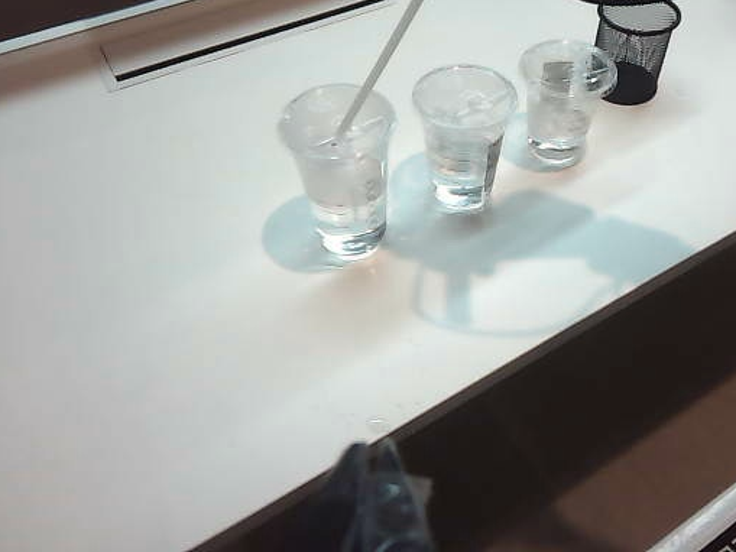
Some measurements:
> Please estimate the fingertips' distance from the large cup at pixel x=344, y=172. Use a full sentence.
The gap from the gripper tips to the large cup at pixel x=344, y=172 is around 44.4 centimeters.
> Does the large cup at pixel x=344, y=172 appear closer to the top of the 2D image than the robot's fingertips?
Yes.
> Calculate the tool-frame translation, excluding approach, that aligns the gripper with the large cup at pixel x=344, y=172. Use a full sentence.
The alignment correction needed for the large cup at pixel x=344, y=172 in the gripper's frame is 6.8 centimeters to the left and 15.3 centimeters down.
